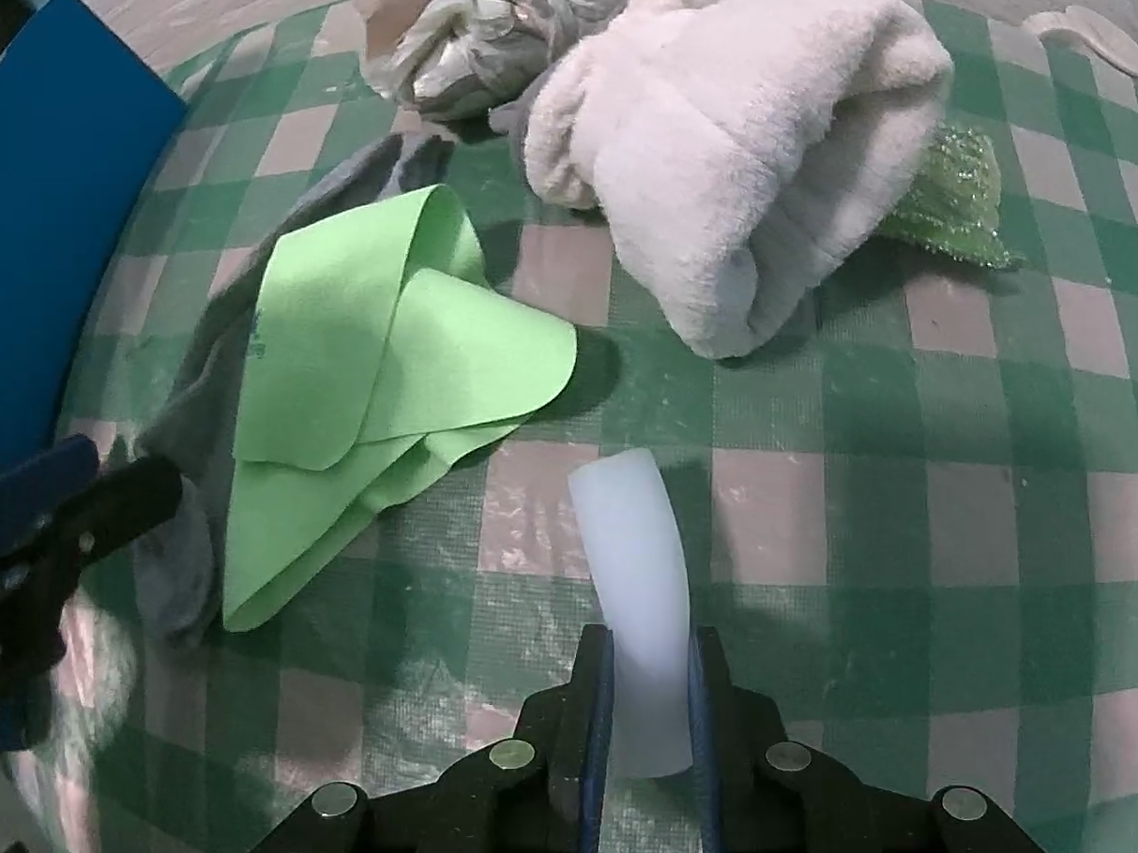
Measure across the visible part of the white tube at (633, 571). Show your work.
True span ≈ 7.2 cm
Edges: (616, 454), (664, 775)
Apparent span = √((664 − 616)² + (775 − 454)²) = 325 px
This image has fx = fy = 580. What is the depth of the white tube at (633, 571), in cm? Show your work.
Distance from the camera = focal length × true span / apparent span = 580 × 7.2 / 325 = 12.8 cm
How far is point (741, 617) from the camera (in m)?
0.143
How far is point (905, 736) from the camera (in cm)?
13.3
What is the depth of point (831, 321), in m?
0.157
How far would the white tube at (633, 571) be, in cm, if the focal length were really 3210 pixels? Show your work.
Distance from the camera = focal length × true span / apparent span = 3210 × 7.2 / 325 = 71.1 cm
